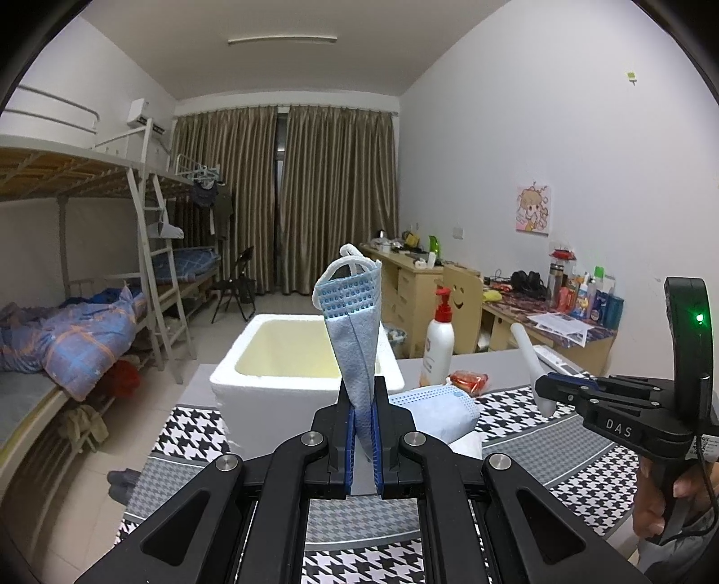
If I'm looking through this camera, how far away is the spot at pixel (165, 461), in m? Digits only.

0.27

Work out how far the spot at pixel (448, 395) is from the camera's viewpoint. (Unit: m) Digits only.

0.17

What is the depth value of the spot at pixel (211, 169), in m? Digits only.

2.94

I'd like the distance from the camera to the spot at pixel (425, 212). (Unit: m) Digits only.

2.96

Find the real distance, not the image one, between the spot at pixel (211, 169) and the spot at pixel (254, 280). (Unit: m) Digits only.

1.69

